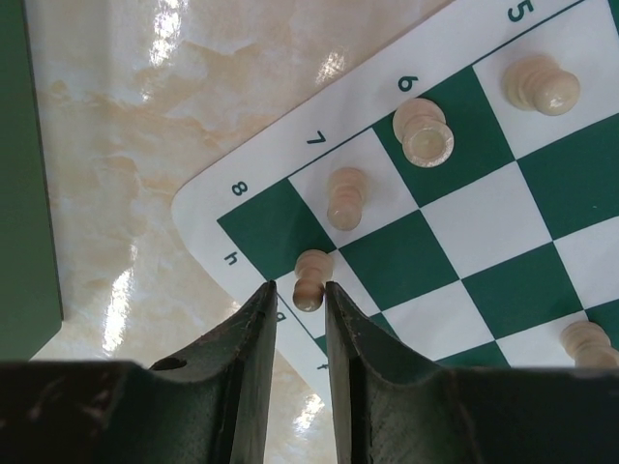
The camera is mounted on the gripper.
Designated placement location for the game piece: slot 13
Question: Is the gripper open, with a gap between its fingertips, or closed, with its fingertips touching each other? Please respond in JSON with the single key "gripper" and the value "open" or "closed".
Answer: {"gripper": "open"}

Question: The surface at (244, 114) to the surface at (607, 152), how far (inches)?
Answer: roughly 5.0 inches

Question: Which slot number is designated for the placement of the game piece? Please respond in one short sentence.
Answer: The game piece is designated for slot 13.

Question: In the actual world, the surface at (27, 352) is how far from the surface at (222, 244) (inches)?
Answer: roughly 4.4 inches

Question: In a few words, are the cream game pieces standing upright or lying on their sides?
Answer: Standing upright

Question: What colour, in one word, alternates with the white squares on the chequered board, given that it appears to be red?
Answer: Green

Question: Could you work out the distance between the board near (406, 261) and the cream pawn near (312, 275) (inches)?
Answer: roughly 1.6 inches

